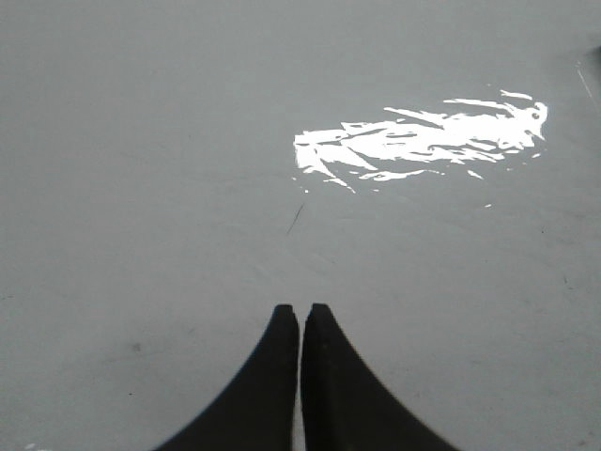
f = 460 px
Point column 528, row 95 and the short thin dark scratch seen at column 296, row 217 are 139 millimetres apart.
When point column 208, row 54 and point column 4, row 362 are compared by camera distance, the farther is point column 208, row 54.
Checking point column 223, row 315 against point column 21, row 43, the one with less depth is point column 223, row 315.
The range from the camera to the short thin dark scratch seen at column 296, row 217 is 217 millimetres.
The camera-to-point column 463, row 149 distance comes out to 232 millimetres.
